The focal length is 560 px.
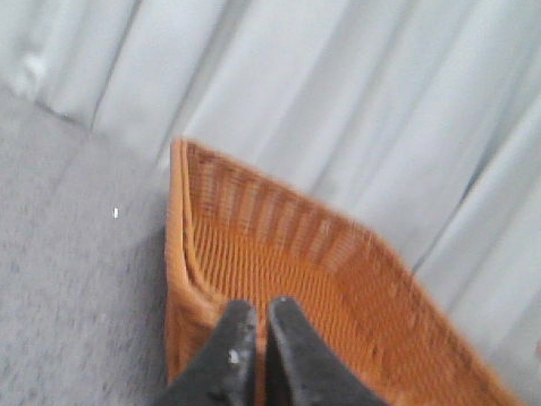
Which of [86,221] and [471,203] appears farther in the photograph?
[471,203]

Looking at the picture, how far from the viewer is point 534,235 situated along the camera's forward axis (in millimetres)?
734

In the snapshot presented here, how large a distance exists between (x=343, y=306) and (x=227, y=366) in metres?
0.448

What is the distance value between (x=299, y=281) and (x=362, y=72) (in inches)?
10.30

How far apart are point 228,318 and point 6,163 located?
394mm

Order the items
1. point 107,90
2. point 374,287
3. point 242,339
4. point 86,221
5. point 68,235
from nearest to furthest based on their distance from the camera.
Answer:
point 242,339 < point 68,235 < point 86,221 < point 374,287 < point 107,90

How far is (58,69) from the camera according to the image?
61.0cm

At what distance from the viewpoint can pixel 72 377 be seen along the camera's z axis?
0.264 m

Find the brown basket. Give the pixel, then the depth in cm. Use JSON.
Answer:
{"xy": [351, 297], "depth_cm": 52.3}

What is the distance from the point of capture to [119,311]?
0.334m

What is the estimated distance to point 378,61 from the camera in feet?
2.131

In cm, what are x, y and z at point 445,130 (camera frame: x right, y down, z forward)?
(20.1, -8.3, 64.9)

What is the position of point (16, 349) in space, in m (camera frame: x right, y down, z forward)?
(-0.119, 0.069, 0.260)

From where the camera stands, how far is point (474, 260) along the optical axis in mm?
731

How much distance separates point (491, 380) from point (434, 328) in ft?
0.216

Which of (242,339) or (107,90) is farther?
(107,90)

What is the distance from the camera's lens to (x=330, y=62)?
63.6 cm

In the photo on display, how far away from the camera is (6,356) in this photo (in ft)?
0.830
